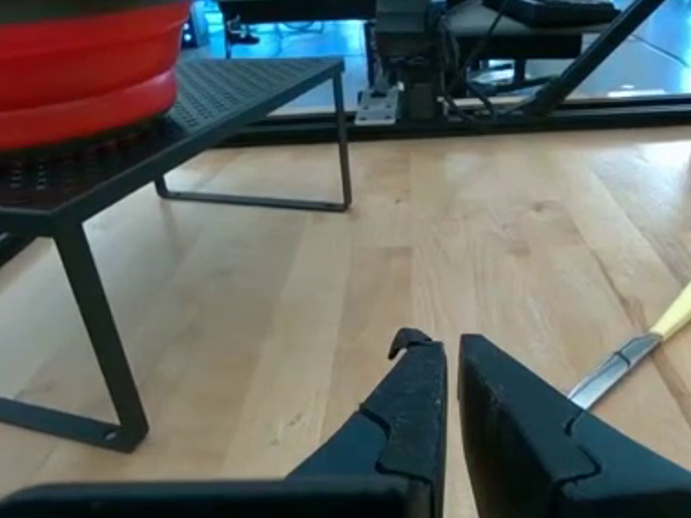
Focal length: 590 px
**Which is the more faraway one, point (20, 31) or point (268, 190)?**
Point (268, 190).

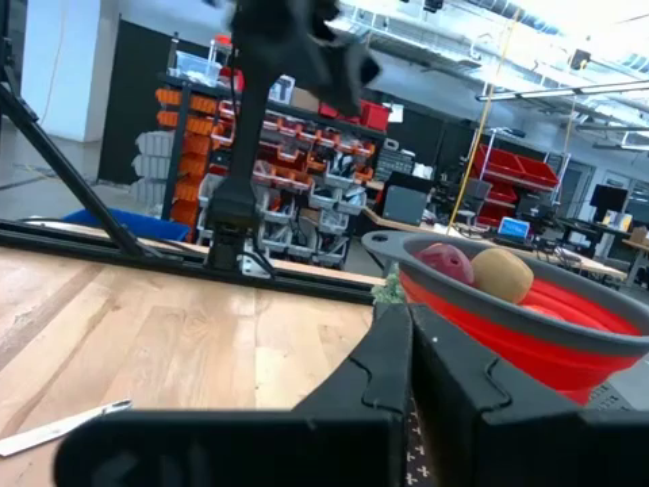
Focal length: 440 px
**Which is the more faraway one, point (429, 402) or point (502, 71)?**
Point (502, 71).

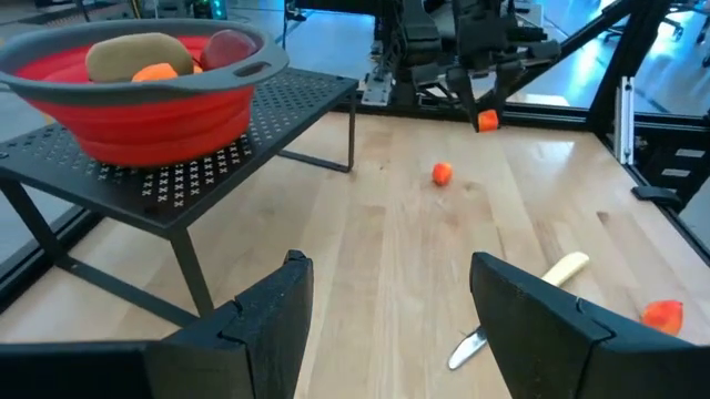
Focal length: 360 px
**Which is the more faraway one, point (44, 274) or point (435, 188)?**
Point (435, 188).

